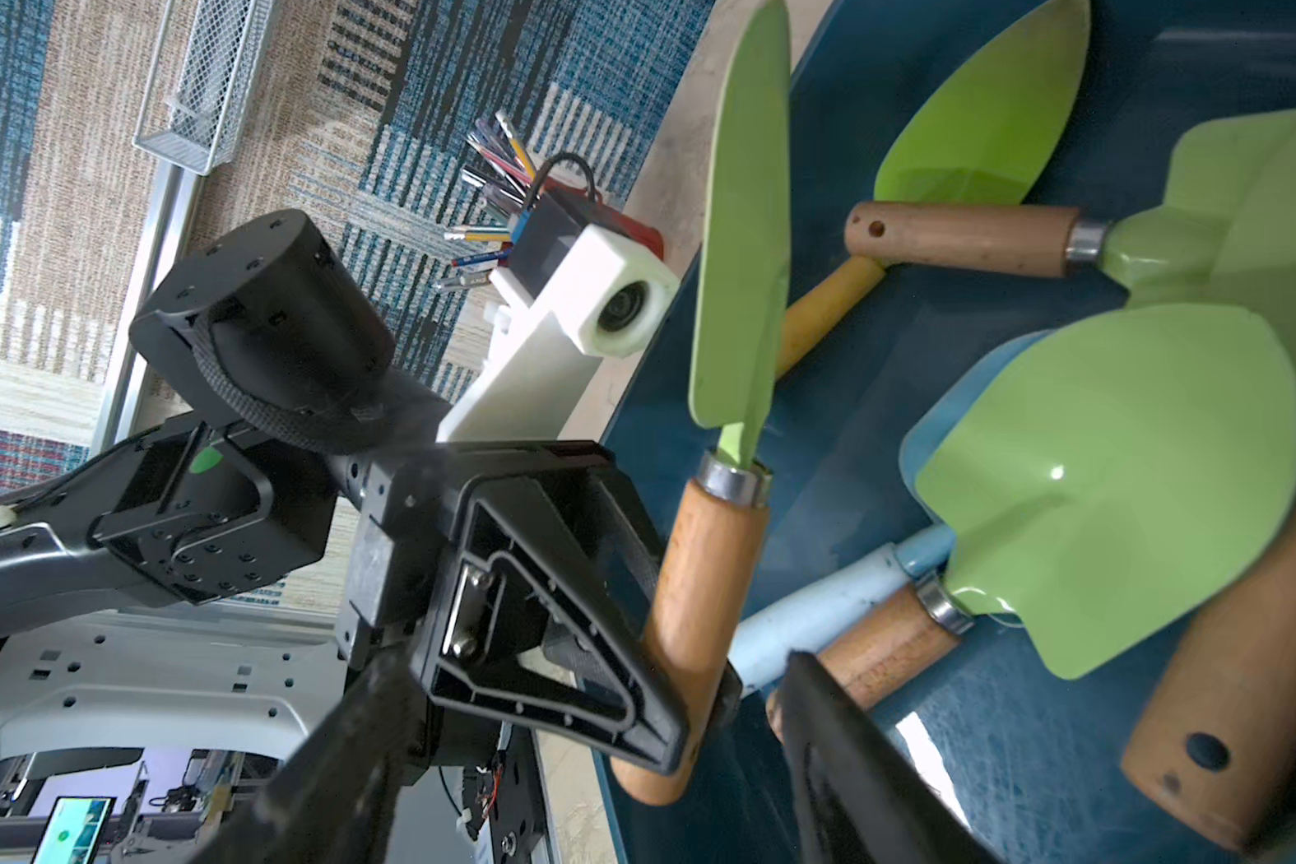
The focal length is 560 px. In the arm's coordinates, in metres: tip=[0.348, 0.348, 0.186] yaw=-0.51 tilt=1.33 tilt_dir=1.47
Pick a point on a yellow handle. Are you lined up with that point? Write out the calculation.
Yellow handle: at (838, 293)
Going straight down, the gripper lands at: (1079, 736)
Offset right in the picture ~ -0.018 m
Offset up in the picture ~ 0.173 m
Picture right, in the arm's axes = (cos(yaw), sin(yaw)) = (cos(-0.51), sin(-0.51)) = (0.873, -0.488)
Picture up, in the arm's axes = (-sin(yaw), cos(yaw)) = (0.488, 0.873)
Move = offset right * picture right + offset up * picture up = -0.018 * (0.873, -0.488) + 0.173 * (0.488, 0.873) = (0.069, 0.160) m
Goal = tip + move = (0.348, 0.348) + (0.069, 0.160) = (0.417, 0.508) m
Length of the move = sqrt(0.069**2 + 0.160**2) = 0.174 m
Lined up (within 0.02 m)? 0.174 >= 0.02, so no
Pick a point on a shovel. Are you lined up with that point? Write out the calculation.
Shovel: at (1107, 481)
Going straight down, the gripper lands at: (1079, 736)
Offset right in the picture ~ 0.043 m
Offset up in the picture ~ 0.054 m
Picture right, in the arm's axes = (cos(yaw), sin(yaw)) = (cos(-0.51), sin(-0.51)) = (0.873, -0.488)
Picture up, in the arm's axes = (-sin(yaw), cos(yaw)) = (0.488, 0.873)
Move = offset right * picture right + offset up * picture up = 0.043 * (0.873, -0.488) + 0.054 * (0.488, 0.873) = (0.064, 0.026) m
Goal = tip + move = (0.348, 0.348) + (0.064, 0.026) = (0.412, 0.374) m
Length of the move = sqrt(0.064**2 + 0.026**2) = 0.069 m
Lined up (within 0.02 m)? 0.069 >= 0.02, so no
